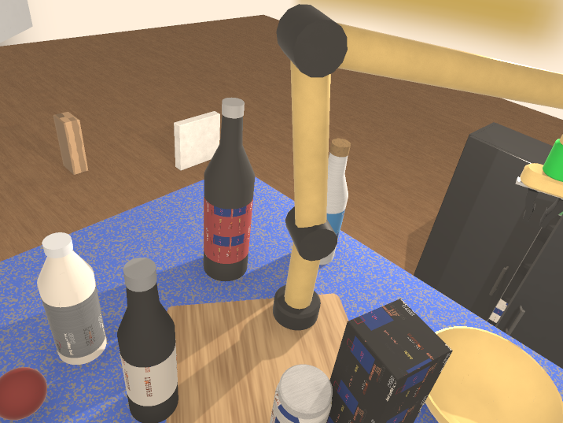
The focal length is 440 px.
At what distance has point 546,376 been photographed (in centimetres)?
58.6

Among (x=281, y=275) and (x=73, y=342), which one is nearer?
(x=73, y=342)

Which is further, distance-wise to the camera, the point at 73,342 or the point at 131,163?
the point at 131,163

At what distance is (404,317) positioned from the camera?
1.450ft

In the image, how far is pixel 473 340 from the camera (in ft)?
2.111

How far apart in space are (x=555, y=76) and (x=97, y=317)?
0.654 m

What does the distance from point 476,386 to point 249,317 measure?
0.341 metres

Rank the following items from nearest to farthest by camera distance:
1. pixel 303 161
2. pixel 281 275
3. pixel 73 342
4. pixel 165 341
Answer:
1. pixel 165 341
2. pixel 303 161
3. pixel 73 342
4. pixel 281 275

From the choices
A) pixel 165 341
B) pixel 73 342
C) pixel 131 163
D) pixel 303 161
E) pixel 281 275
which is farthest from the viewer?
pixel 131 163

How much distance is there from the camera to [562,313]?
1362mm

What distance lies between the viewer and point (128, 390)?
50.7 cm

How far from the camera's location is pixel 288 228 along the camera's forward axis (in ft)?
1.983

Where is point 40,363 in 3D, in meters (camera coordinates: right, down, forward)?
(-0.319, 0.201, 0.584)

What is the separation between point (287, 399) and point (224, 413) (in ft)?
0.457

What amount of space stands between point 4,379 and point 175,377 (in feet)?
0.628

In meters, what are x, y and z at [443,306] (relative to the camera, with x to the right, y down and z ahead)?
(0.275, 0.161, 0.750)

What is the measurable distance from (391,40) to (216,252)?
410 mm

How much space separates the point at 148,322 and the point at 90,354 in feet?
0.655

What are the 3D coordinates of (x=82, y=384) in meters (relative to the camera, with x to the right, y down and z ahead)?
(-0.256, 0.222, 0.567)

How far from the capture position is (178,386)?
1.899 feet

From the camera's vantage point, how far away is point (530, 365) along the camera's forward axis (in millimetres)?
606

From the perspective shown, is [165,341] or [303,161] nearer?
[165,341]

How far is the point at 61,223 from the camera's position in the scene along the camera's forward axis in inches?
86.70
